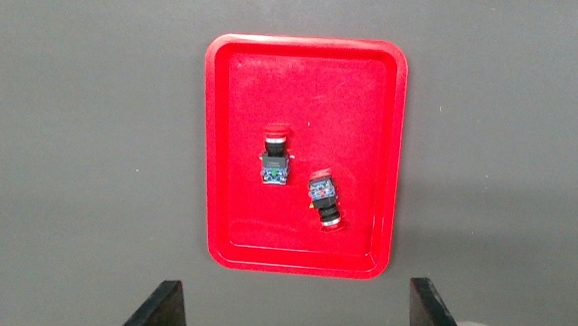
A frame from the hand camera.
the tray at pixel (330, 92) width (real):
10.6 in
the tray at pixel (330, 92) depth estimate:
21.1 in
